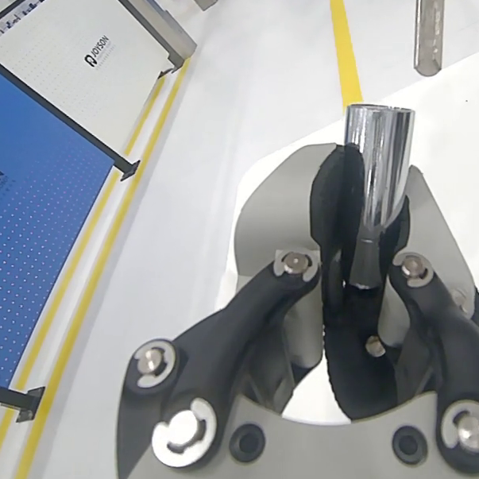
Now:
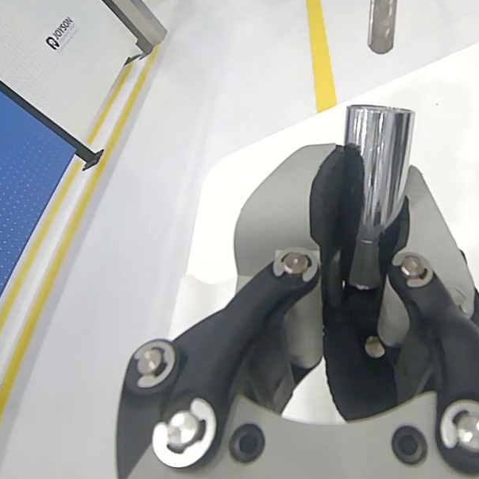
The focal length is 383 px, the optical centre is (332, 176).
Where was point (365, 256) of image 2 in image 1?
moved
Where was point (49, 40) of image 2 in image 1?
[87, 57]
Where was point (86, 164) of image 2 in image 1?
[124, 174]
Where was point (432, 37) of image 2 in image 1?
[458, 38]
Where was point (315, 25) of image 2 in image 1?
[340, 32]
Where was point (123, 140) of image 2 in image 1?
[158, 150]
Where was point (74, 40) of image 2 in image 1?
[110, 56]
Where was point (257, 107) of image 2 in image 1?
[286, 115]
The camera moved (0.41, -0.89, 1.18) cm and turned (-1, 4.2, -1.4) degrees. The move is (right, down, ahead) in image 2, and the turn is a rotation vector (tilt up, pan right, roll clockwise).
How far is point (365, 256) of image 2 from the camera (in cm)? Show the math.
Match in image 1: it moved, so can't triangulate
Estimated depth: about 11.2 cm
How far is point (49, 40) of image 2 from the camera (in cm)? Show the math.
Match in image 1: (87, 57)
Lens distortion: too large to triangulate
Estimated depth: about 257.1 cm
